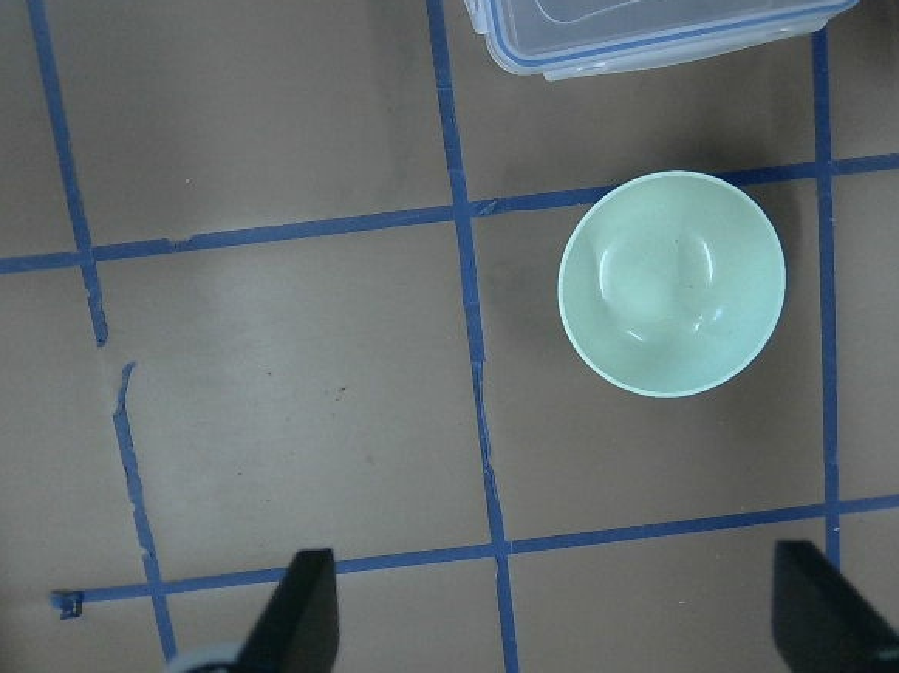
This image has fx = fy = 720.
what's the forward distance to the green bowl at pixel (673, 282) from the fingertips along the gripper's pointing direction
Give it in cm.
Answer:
Approx. 32.4 cm
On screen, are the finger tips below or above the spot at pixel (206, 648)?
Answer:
Above
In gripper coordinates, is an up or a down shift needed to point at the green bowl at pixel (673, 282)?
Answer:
Up
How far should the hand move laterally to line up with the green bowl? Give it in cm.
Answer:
10.4 cm right
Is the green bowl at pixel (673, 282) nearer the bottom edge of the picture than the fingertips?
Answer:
No
